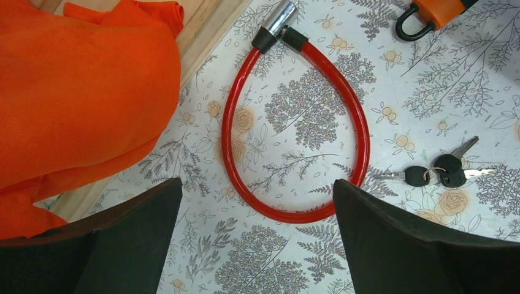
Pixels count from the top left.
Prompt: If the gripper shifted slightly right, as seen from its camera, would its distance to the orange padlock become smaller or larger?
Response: Smaller.

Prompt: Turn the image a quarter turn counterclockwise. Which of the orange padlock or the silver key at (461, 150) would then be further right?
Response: The silver key.

